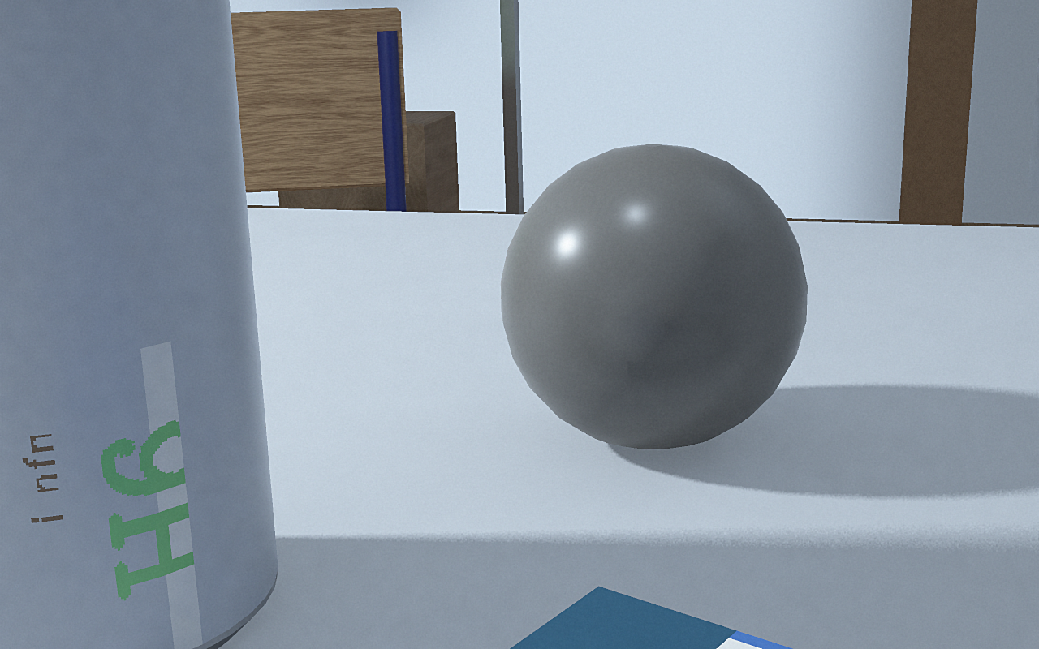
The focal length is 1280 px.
depth of the ball seen at <653, 296> (centimetres):
21
camera depth of point <319, 122> (centimetres):
177
point <743, 512> range from camera (centimetres):
21
point <638, 421> range from camera (centimetres):
22
point <284, 571> distance to camera (centimetres):
20
estimated depth of point <754, 242> (centimetres):
22
lens-to-point <743, 312> distance (centimetres):
21
camera range to point <655, 436> (centimetres):
23
